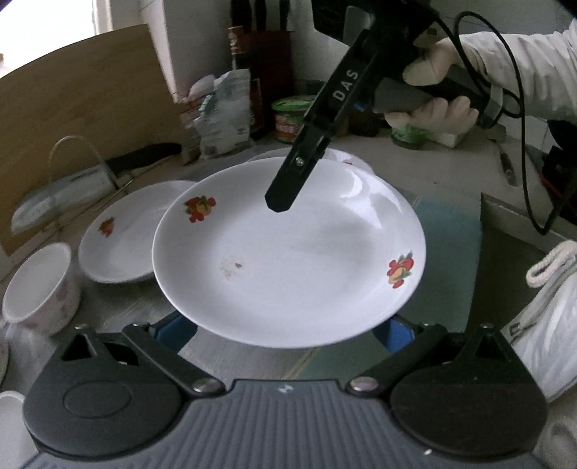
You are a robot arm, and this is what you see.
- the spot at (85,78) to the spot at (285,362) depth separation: 74 millimeters
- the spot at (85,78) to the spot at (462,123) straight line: 472 millimeters
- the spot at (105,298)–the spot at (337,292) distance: 235 millimeters
